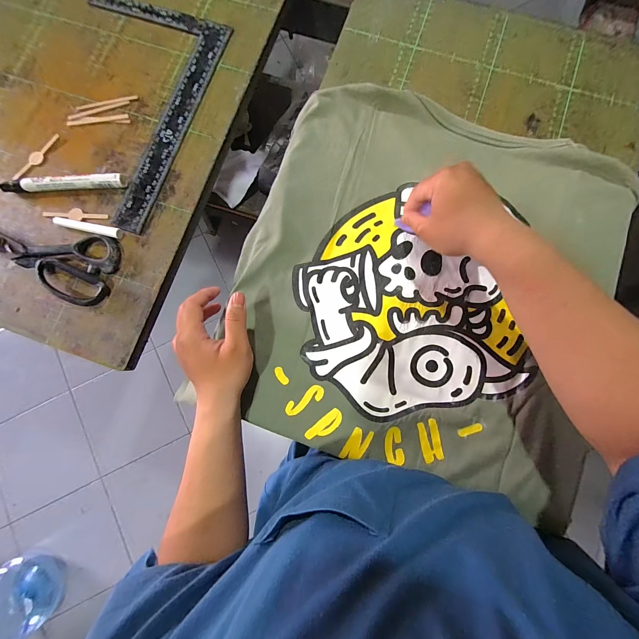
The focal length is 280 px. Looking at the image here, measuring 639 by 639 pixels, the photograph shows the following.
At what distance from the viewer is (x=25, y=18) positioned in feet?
1.259

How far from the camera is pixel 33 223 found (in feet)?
1.128

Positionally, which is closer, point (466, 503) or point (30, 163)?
point (466, 503)

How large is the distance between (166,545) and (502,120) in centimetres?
61.0

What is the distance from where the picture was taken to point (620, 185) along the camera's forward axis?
32.3 cm

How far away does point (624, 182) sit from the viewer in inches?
12.81

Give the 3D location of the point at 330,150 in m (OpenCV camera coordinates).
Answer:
(0.014, -0.209, 0.342)

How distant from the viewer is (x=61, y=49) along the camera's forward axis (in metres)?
0.378

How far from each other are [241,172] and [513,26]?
91.8cm

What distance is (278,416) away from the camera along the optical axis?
0.987 ft

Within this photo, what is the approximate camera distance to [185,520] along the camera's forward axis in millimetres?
268

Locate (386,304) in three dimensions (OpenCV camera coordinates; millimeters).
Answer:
(76, -17, 314)

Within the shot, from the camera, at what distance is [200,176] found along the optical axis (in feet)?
1.142

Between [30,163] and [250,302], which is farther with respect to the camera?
[30,163]

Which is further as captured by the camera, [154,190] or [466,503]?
[154,190]

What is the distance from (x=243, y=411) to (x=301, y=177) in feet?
0.914

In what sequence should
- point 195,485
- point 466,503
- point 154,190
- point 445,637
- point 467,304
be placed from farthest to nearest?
1. point 154,190
2. point 467,304
3. point 195,485
4. point 466,503
5. point 445,637

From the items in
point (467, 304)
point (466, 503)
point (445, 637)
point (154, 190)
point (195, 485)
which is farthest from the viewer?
point (154, 190)

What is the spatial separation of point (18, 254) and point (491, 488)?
578 millimetres

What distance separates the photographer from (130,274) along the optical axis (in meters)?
0.329

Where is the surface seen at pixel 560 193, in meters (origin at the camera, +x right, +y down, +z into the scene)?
(0.281, -0.147, 0.324)

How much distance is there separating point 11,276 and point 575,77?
747 millimetres

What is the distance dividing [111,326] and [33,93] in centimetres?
34.9
